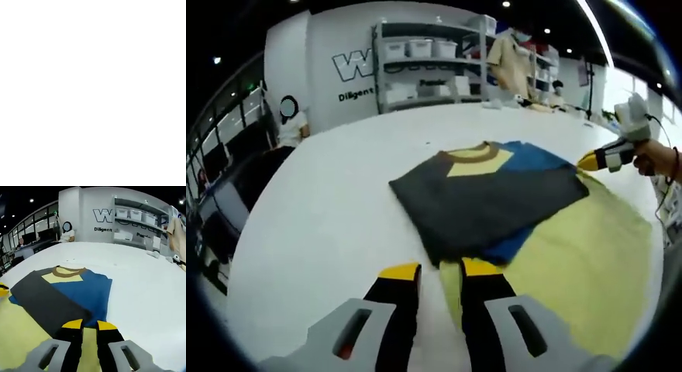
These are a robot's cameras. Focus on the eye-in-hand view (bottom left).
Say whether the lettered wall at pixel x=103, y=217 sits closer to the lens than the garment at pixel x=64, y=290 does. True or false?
False.

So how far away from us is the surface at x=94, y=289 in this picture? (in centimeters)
Roughly 20.7 centimeters.

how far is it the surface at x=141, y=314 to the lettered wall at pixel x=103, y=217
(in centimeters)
It comes to 259.9 centimeters.

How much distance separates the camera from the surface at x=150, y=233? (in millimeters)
The surface at x=150, y=233 sits about 1767 millimeters away.

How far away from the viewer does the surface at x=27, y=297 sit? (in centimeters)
That's 17.2 centimeters.

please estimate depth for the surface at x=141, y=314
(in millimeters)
It's about 146 millimeters away.

